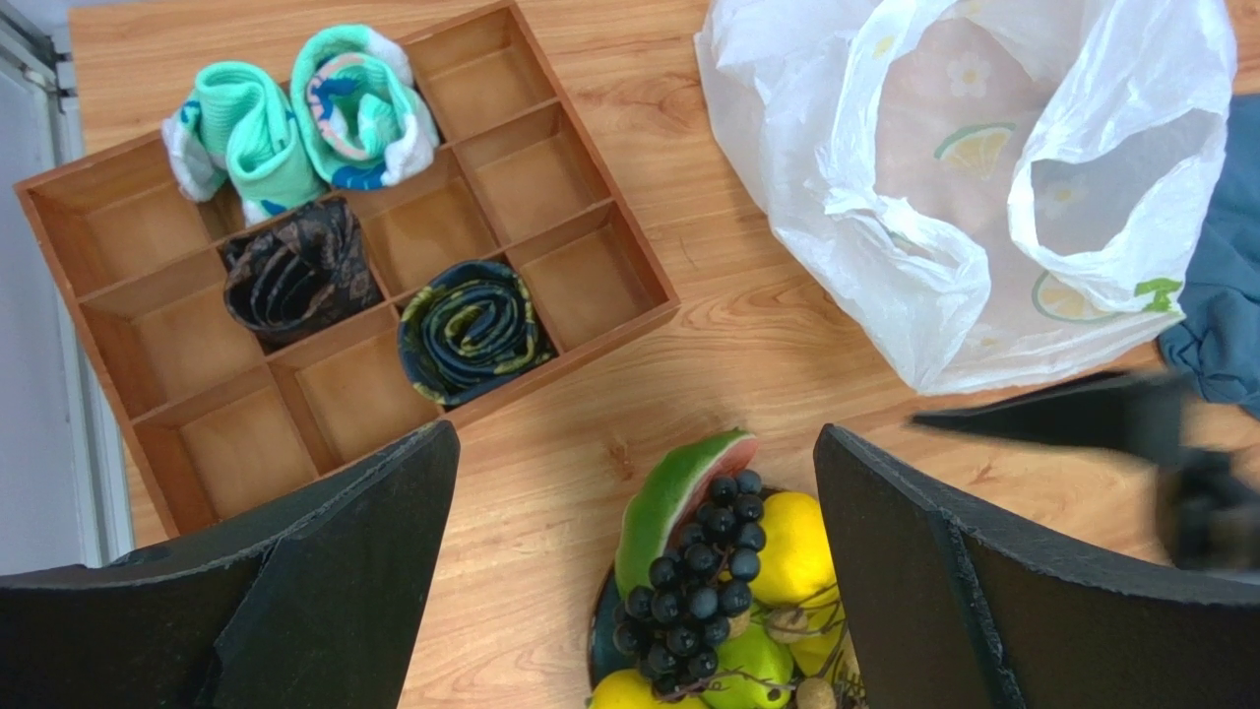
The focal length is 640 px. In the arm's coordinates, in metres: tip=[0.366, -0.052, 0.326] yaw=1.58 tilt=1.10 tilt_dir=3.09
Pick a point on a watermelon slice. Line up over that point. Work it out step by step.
Watermelon slice: at (715, 456)
Spot straight below the gripper: (590, 484)
Gap right in the picture ~ 0.075 m
Gap up in the picture ~ 0.016 m
Picture right, in the arm's axes = (cos(yaw), sin(yaw)) = (cos(1.58), sin(1.58)) = (-0.009, 1.000)
Picture up, in the arm's axes = (-sin(yaw), cos(yaw)) = (-1.000, -0.009)
Move = gap right * picture right + gap up * picture up = 0.075 * (-0.009, 1.000) + 0.016 * (-1.000, -0.009) = (-0.017, 0.075) m
Goal = tip + move = (0.366, -0.052) + (-0.017, 0.075) = (0.349, 0.023) m
Distance to move = sqrt((-0.017)**2 + 0.075**2) = 0.077 m
Already lined up (within 0.02 m)? 0.077 >= 0.02, so no
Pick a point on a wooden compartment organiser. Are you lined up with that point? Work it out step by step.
Wooden compartment organiser: at (247, 419)
Spot straight below the gripper: (590, 484)
Gap right in the picture ~ -0.234 m
Gap up in the picture ~ 0.039 m
Picture right, in the arm's axes = (cos(yaw), sin(yaw)) = (cos(1.58), sin(1.58)) = (-0.009, 1.000)
Picture up, in the arm's axes = (-sin(yaw), cos(yaw)) = (-1.000, -0.009)
Move = gap right * picture right + gap up * picture up = -0.234 * (-0.009, 1.000) + 0.039 * (-1.000, -0.009) = (-0.037, -0.234) m
Goal = tip + move = (0.366, -0.052) + (-0.037, -0.234) = (0.329, -0.286) m
Distance to move = sqrt((-0.037)**2 + (-0.234)**2) = 0.237 m
Lined up (within 0.02 m)? 0.237 >= 0.02, so no
